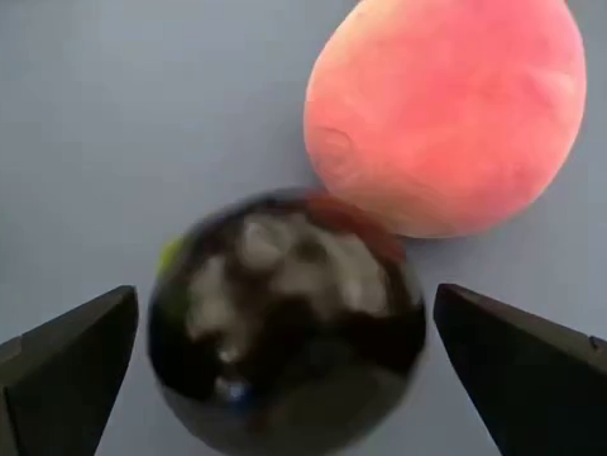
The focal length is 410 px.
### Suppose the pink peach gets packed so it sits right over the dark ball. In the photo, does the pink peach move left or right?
Left

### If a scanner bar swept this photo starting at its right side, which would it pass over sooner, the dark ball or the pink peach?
The pink peach

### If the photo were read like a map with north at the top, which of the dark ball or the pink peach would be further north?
The pink peach

